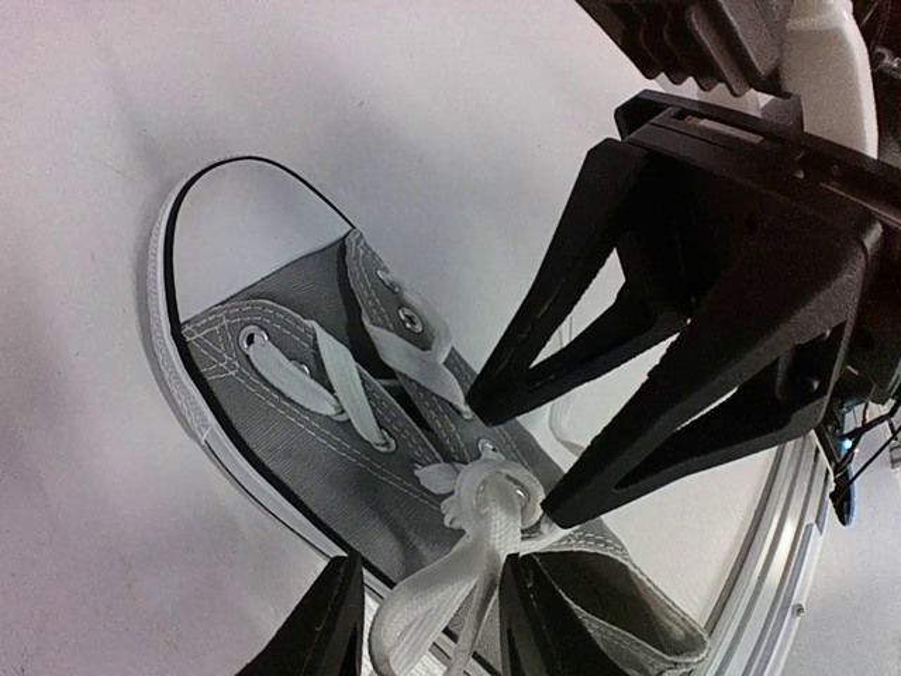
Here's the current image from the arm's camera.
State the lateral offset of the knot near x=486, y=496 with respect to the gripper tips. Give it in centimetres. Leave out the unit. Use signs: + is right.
1.1
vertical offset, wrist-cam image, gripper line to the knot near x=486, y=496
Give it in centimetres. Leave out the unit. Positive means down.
-0.3
